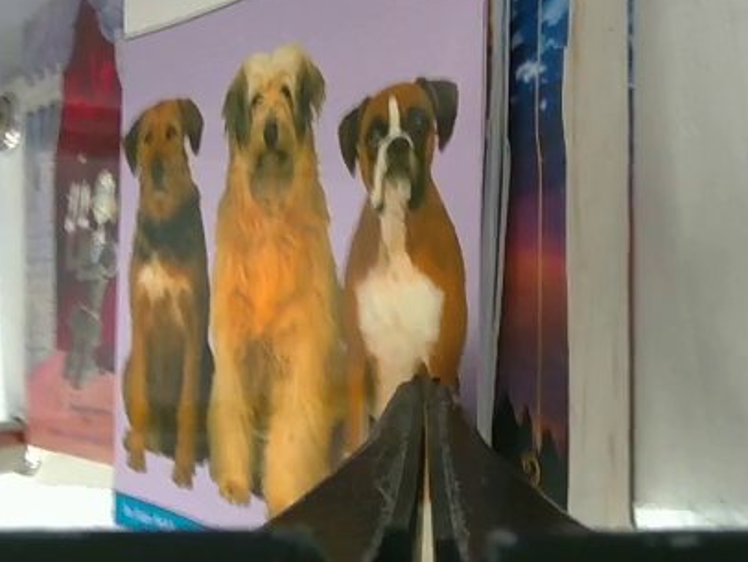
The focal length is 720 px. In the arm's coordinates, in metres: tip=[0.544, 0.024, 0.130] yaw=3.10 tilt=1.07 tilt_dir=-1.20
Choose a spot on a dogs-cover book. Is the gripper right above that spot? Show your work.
Dogs-cover book: pixel (303, 56)
Where the gripper would land: (531, 388)
Gap right in the image ≈ -0.044 m
Gap up in the image ≈ 0.085 m
Image right, in the arm's axes = (cos(yaw), sin(yaw)) = (cos(3.10), sin(3.10)) = (-0.999, 0.042)
Image up, in the arm's axes = (-sin(yaw), cos(yaw)) = (-0.042, -0.999)
Move = gap right * image right + gap up * image up = -0.044 * (-0.999, 0.042) + 0.085 * (-0.042, -0.999) = (0.040, -0.087) m
Goal = tip + move = (0.544, 0.024) + (0.040, -0.087) = (0.584, -0.063) m
Length of the move = sqrt(0.040^2 + (-0.087)^2) = 0.096 m
Lined up (within 0.02 m)? 0.096 >= 0.02, so no
